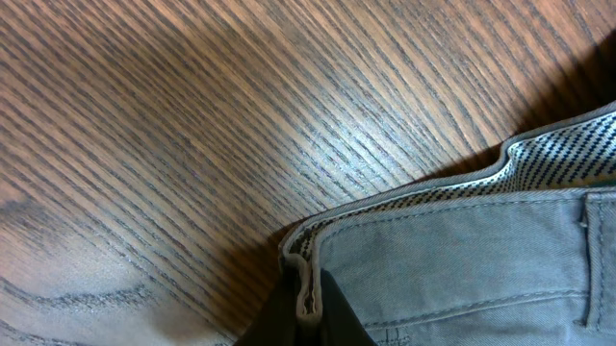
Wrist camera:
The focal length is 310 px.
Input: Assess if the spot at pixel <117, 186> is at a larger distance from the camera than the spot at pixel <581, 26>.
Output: No.
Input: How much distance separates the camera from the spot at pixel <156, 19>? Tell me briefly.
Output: Measured from the camera, the spot at pixel <156, 19> is 0.087 m away.
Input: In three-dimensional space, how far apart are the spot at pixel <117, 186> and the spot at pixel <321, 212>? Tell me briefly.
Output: Between the spot at pixel <117, 186> and the spot at pixel <321, 212>, the distance is 0.061 m.
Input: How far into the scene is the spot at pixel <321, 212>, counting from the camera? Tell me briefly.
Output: Looking through the camera, the spot at pixel <321, 212> is about 0.100 m away.
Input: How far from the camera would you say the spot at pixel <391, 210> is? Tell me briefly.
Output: The camera is separated from the spot at pixel <391, 210> by 0.097 m.
